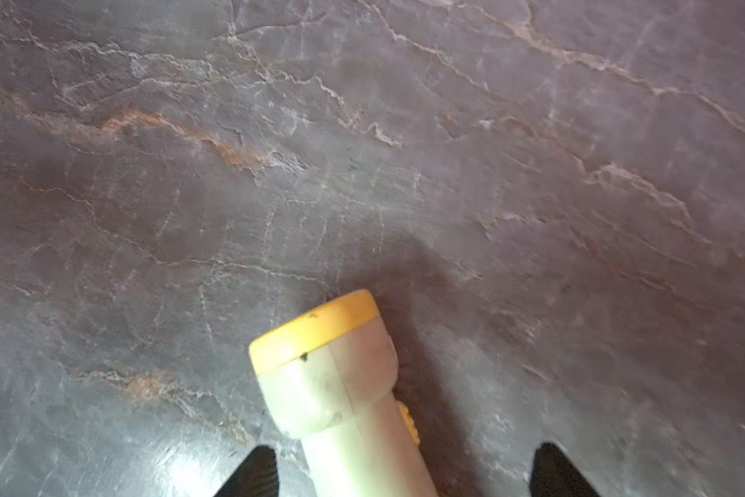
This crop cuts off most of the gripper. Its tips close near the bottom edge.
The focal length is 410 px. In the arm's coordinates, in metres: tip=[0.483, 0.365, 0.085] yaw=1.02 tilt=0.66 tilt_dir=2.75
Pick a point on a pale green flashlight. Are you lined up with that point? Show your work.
Pale green flashlight: pixel (370, 482)
Spot straight below the gripper: (412, 434)
Offset right in the picture ≈ -0.013 m
Offset up in the picture ≈ -0.011 m
Picture right, in the arm's axes = (cos(yaw), sin(yaw)) = (cos(1.02), sin(1.02)) = (0.523, 0.852)
Picture up, in the arm's axes = (-sin(yaw), cos(yaw)) = (-0.852, 0.523)
Move = offset right × picture right + offset up × picture up = -0.013 × (0.523, 0.852) + (-0.011) × (-0.852, 0.523) = (0.003, -0.017) m
Target = tip + move = (0.483, 0.365) + (0.003, -0.017) = (0.486, 0.348) m
Length of the move = √(0.003² + (-0.017)²) = 0.017 m
Lined up (within 0.02 m)? 0.017 < 0.02, so yes
